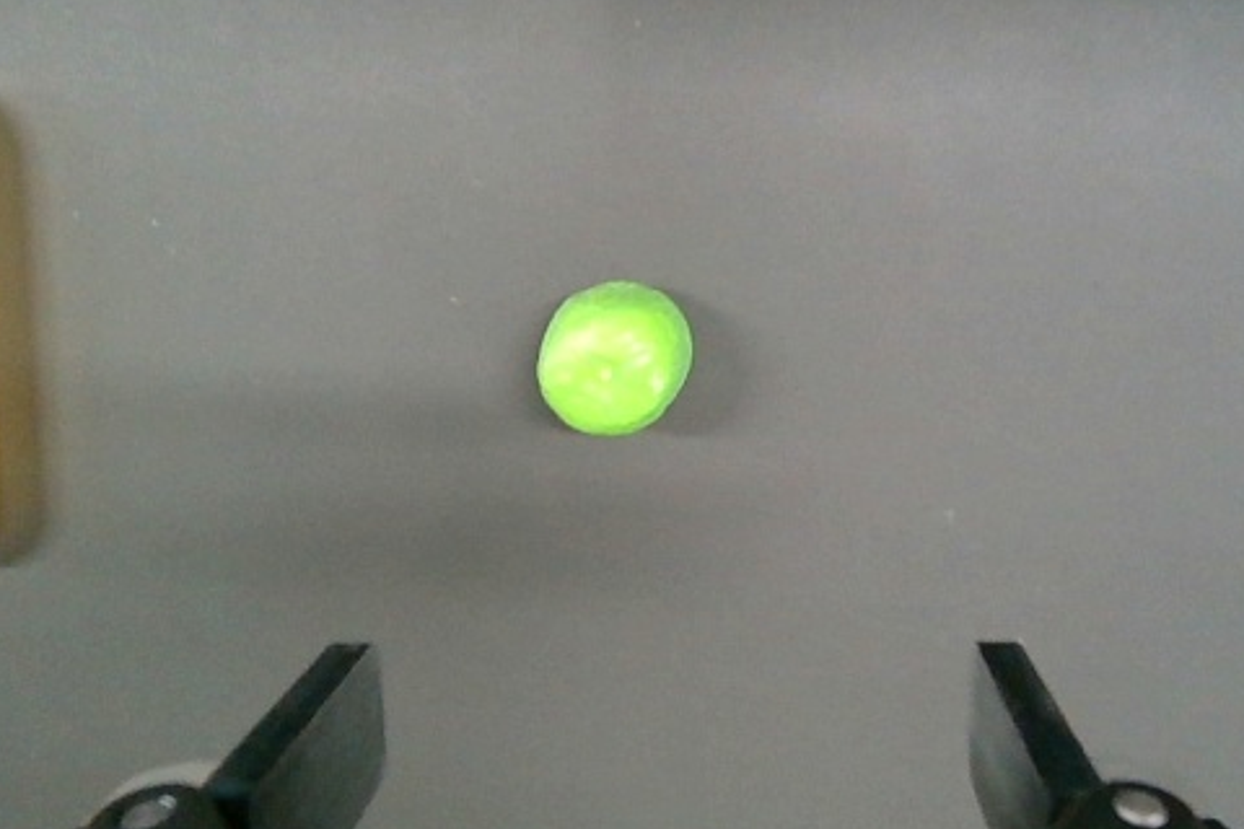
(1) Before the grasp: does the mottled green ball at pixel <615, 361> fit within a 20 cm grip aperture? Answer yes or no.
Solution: yes
